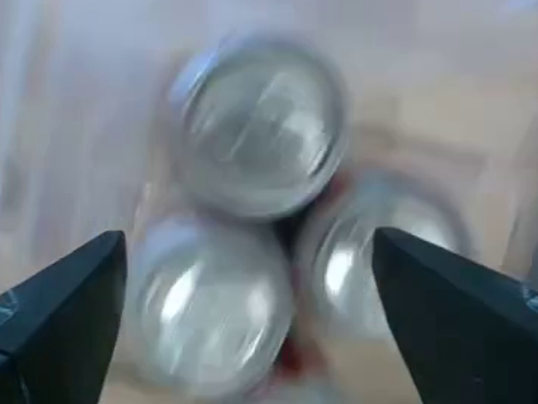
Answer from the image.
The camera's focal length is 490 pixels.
[INFO] the silver-grey soda can at pixel (x=256, y=94) span across: 2.3 in
[INFO] line length the silver-grey soda can at pixel (x=256, y=94) to the silver soda can at pixel (x=371, y=199): 2.1 in
[INFO] the silver soda can at pixel (x=371, y=199) camera distance: 6.5 in
[INFO] the silver-grey soda can at pixel (x=256, y=94) camera depth: 6.2 in
